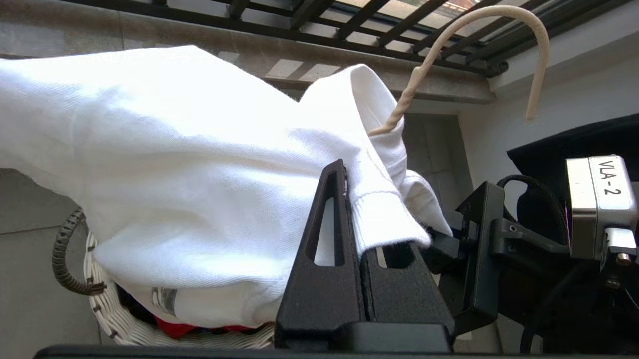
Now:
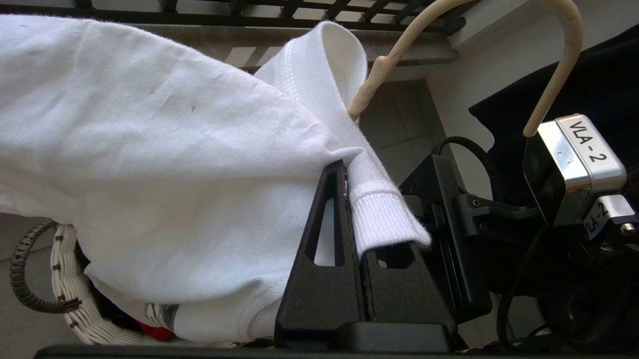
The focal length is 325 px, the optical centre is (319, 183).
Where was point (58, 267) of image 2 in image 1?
[91, 249]
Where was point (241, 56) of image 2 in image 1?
[287, 68]
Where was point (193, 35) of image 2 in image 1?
[250, 43]
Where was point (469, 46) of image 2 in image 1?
[508, 90]
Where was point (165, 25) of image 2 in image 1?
[227, 30]
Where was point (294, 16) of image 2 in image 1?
[348, 38]
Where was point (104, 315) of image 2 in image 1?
[123, 303]
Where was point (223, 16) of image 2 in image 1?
[282, 29]
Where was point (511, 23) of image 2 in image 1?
[555, 75]
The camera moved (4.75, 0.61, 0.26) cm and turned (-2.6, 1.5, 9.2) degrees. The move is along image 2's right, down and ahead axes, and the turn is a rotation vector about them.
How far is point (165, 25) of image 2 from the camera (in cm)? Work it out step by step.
Same point in image 1: (227, 30)
Lens distortion: small
With the camera's turn undone = (227, 30) rotated by (2.6, -1.5, -9.2) degrees = (190, 28)
Disparity in x = 190 - 165 = 25 px
Pixels from centre = 190 - 319 = -129 px
Depth = (focal length × move right - pixels from centre × move ahead) / disparity = (325 × 4.75 - (-129) × 0.26) / 25 = (1543.75 - (-33.54)) / 25 = 1577.29 / 25 = 63.1 cm
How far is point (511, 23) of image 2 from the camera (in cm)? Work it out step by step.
Same point in image 1: (555, 75)
Lens distortion: small
With the camera's turn undone = (555, 75) rotated by (2.6, -1.5, -9.2) degrees = (525, 25)
Disparity in x = 525 - 511 = 14 px
Pixels from centre = 525 - 319 = 206 px
Depth = (focal length × move right - pixels from centre × move ahead) / disparity = (325 × 4.75 - 206 × 0.26) / 14 = (1543.75 - 53.56) / 14 = 1490.19 / 14 = 106.4 cm
